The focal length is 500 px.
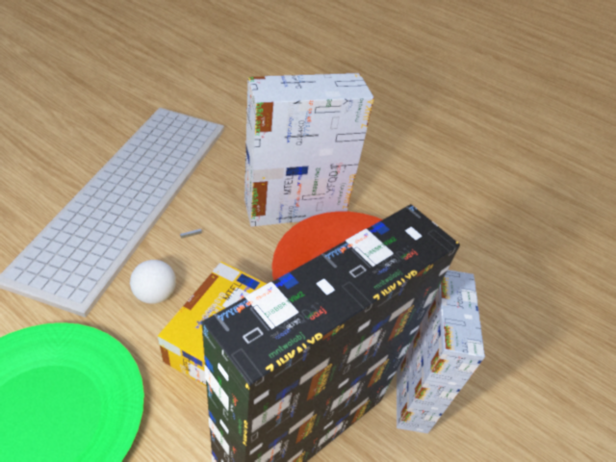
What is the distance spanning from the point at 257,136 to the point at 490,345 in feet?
1.369

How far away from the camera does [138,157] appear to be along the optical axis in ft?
2.726

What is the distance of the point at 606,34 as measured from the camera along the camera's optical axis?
1.434 metres

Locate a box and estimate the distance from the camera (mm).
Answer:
(440, 354), 466 mm

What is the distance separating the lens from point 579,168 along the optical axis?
978 millimetres

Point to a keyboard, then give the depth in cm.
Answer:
[111, 215], 73.9 cm

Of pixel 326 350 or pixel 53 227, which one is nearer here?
pixel 326 350

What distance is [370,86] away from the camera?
3.601 feet

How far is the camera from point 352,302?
347 mm

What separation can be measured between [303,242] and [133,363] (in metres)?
0.292

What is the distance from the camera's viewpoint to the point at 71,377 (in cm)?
58.1

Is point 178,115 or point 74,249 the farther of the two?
point 178,115

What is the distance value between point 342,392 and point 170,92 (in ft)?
2.452

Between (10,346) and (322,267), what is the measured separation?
1.419ft

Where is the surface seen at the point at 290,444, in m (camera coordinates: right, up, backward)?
(-0.016, -0.191, -0.452)

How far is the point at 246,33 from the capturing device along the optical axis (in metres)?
1.197

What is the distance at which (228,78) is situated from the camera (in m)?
1.055

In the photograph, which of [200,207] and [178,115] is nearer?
[200,207]

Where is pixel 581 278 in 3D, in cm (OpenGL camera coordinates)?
(42.4, -7.4, -78.2)
